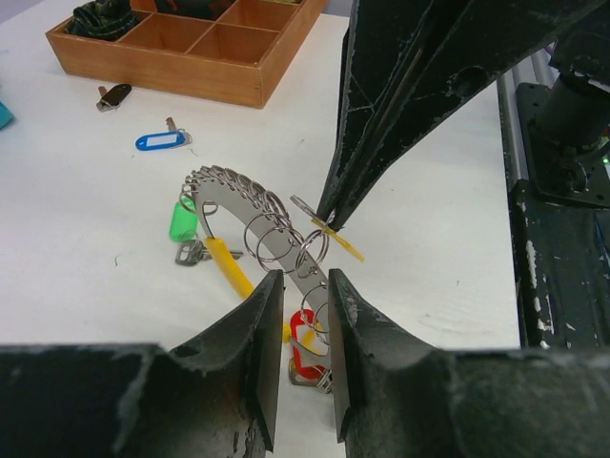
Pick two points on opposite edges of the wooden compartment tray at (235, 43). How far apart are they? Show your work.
Physical size ≈ 28.4 cm
Edges: (55, 53), (294, 53)
Size in the image = 294 − 55 = 239 px
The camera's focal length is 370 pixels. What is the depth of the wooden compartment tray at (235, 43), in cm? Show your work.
Distance from the camera = focal length × physical size / size in the image = 370 × 28.4 / 239 = 44.0 cm
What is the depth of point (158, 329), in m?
0.256
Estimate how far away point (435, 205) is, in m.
0.337
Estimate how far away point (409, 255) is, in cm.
30.1
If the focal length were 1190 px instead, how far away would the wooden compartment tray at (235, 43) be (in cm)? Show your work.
Distance from the camera = focal length × physical size / size in the image = 1190 × 28.4 / 239 = 141.4 cm
